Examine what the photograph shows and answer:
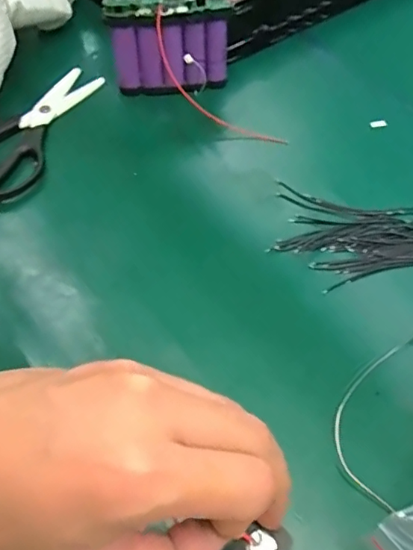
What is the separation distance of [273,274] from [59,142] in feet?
0.793

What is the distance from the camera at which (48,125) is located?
50.0 cm

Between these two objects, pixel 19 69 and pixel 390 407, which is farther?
pixel 19 69

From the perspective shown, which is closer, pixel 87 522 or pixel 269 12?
pixel 87 522

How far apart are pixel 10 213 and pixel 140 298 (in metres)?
0.147

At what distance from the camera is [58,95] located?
20.56 inches

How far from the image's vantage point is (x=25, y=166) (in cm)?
46.3

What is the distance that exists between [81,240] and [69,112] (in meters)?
0.168

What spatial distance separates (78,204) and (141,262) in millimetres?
86

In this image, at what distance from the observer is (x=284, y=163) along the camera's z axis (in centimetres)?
55.1

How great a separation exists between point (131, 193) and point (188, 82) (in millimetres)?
151

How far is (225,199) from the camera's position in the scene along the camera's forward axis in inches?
17.39

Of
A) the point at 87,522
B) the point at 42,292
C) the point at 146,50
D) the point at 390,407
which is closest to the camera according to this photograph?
the point at 87,522

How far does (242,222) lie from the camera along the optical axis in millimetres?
427

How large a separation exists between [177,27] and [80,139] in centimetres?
13.6

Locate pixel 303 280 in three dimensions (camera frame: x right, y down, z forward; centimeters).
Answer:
(7.4, 0.4, 39.9)

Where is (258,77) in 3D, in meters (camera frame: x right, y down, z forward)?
(0.057, -0.216, 0.573)

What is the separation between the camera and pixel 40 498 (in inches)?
5.76

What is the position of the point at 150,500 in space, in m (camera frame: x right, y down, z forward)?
(-0.016, 0.063, 0.145)

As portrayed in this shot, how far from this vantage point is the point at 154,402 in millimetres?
163

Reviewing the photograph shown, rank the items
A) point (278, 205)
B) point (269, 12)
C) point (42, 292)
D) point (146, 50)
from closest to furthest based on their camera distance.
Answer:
point (42, 292) → point (278, 205) → point (146, 50) → point (269, 12)

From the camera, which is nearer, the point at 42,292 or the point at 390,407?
the point at 390,407

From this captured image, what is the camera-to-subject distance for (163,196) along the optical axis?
44.4 cm
